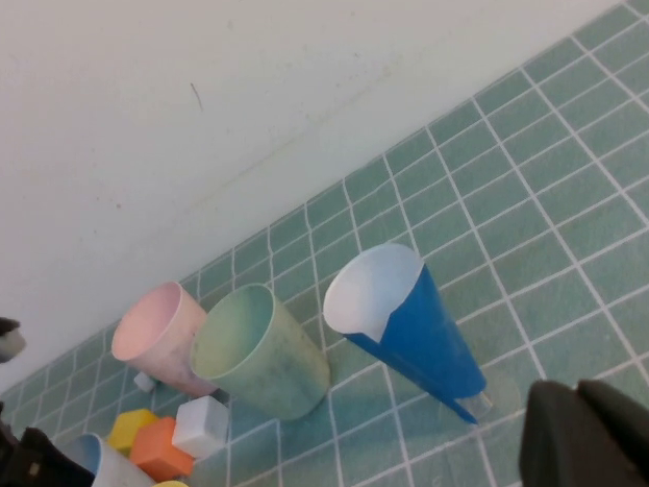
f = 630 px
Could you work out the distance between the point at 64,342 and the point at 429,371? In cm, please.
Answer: ~56.9 centimeters
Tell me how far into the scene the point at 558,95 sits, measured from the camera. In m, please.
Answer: ~0.552 meters
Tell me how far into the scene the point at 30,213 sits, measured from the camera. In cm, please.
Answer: ~65.6 centimeters
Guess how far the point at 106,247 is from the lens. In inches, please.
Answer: ~27.2 inches
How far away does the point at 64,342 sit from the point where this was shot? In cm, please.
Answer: ~76.9 centimeters
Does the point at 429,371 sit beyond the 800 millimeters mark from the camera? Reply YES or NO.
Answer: NO
